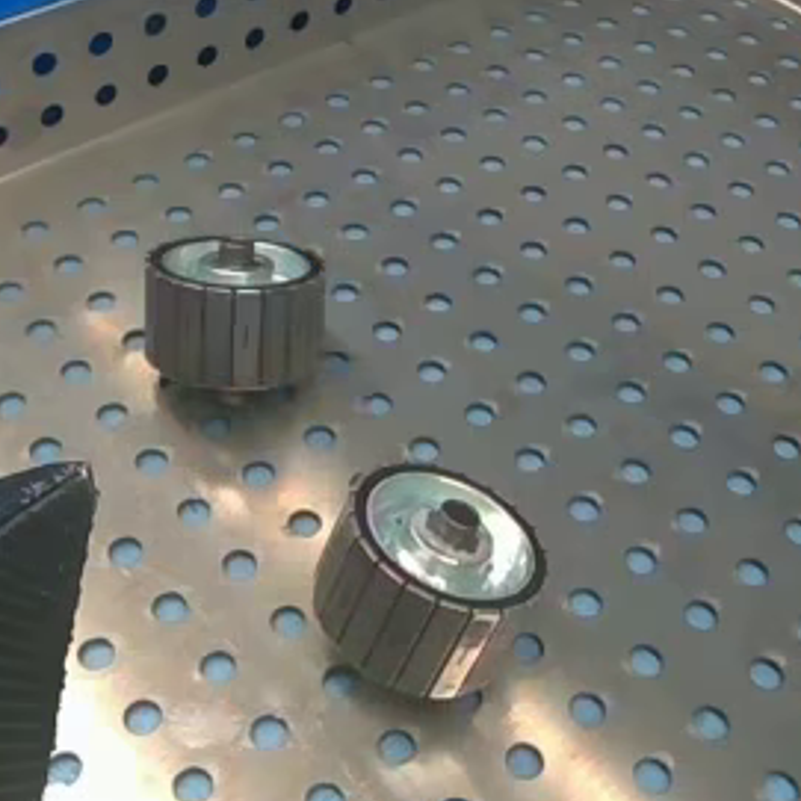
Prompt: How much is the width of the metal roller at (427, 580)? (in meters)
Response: About 0.034 m

